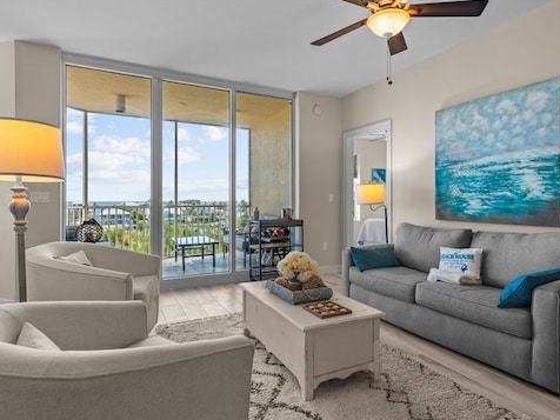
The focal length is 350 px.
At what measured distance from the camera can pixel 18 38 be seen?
3.57 metres

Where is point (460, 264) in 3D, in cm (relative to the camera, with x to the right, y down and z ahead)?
(150, 45, 289)

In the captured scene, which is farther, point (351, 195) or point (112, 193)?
point (351, 195)

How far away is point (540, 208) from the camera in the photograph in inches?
113

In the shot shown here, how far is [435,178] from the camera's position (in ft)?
12.6

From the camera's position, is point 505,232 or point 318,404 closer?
point 318,404

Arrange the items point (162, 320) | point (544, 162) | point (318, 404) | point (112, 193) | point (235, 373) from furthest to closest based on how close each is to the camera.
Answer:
1. point (112, 193)
2. point (162, 320)
3. point (544, 162)
4. point (318, 404)
5. point (235, 373)

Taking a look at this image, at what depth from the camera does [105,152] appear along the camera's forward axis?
14.2 feet

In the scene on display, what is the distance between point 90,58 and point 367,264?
12.3 feet

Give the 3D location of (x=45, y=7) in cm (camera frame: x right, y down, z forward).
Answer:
(-193, -166, 299)

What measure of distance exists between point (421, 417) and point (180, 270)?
3632 millimetres

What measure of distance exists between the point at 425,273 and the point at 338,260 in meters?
2.32

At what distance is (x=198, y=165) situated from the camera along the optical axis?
15.8 feet

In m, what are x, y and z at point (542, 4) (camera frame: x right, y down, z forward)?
(2.17, -1.70, 2.86)

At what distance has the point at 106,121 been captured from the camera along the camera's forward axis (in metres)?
4.34

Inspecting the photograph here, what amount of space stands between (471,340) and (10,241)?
14.0 feet

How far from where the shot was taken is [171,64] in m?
4.22

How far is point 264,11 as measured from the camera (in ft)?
9.85

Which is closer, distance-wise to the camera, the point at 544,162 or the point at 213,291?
the point at 544,162

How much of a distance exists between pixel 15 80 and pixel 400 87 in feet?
13.8

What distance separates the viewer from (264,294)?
2.57 meters

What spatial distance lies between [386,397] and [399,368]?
1.26 ft

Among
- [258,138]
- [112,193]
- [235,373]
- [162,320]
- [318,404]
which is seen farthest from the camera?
[258,138]
